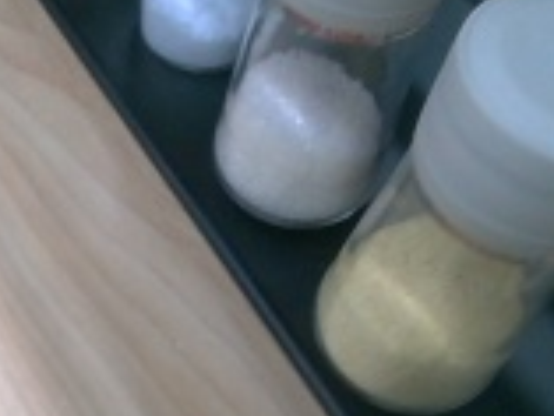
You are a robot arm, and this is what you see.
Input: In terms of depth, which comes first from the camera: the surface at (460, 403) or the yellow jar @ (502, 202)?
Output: The yellow jar @ (502, 202).
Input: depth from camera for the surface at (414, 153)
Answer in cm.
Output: 20.5cm.
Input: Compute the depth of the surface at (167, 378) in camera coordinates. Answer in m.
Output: 0.269m.
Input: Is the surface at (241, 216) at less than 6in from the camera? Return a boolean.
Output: False
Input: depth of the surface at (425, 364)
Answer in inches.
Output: 9.4in.
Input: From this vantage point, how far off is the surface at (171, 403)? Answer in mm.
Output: 264mm.
